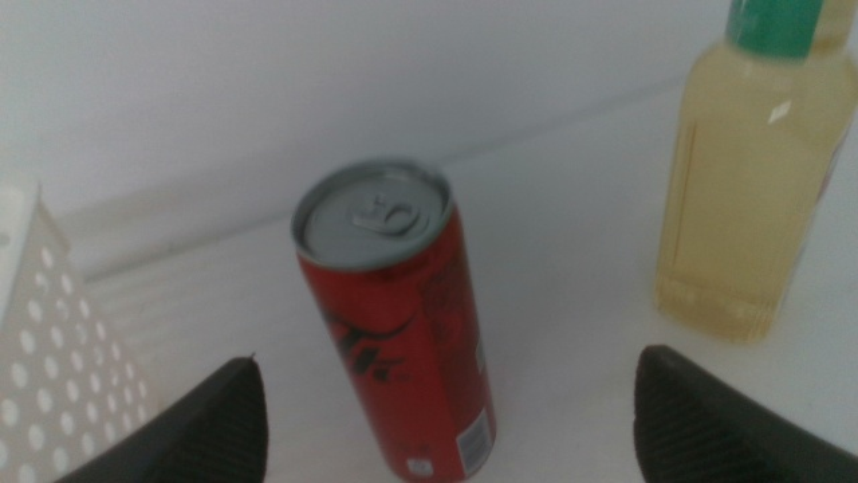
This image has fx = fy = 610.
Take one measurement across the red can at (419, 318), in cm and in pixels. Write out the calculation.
Real size ≈ 5.0 cm
Edges: (334, 341), (473, 305)
Apparent size = √((473 - 334)² + (341 - 305)²) = 144 px
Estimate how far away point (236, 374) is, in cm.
10.5
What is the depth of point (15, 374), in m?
0.215
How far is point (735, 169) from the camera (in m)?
0.256
